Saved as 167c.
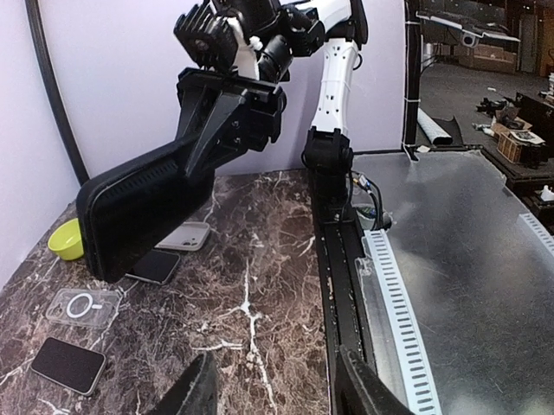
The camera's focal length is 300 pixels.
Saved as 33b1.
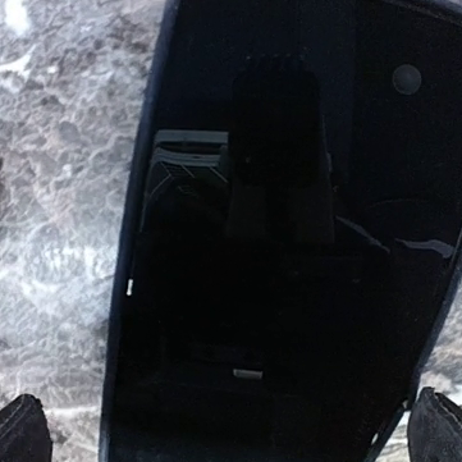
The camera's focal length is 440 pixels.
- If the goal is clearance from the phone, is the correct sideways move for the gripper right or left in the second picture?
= left
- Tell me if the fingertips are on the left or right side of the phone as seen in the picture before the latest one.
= right
